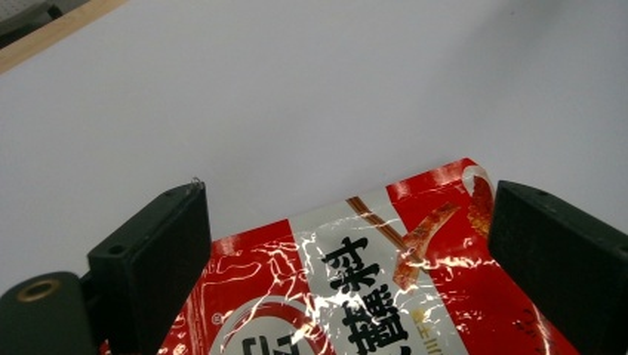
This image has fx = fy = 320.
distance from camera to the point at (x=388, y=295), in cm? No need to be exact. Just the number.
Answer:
16
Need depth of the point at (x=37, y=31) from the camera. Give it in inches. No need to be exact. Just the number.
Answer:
14
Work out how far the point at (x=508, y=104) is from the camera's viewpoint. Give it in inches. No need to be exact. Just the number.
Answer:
9
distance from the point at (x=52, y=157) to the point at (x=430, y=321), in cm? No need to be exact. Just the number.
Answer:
27
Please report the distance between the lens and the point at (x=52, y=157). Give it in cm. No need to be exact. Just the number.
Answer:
24
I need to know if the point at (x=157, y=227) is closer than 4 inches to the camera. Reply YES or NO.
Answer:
YES.
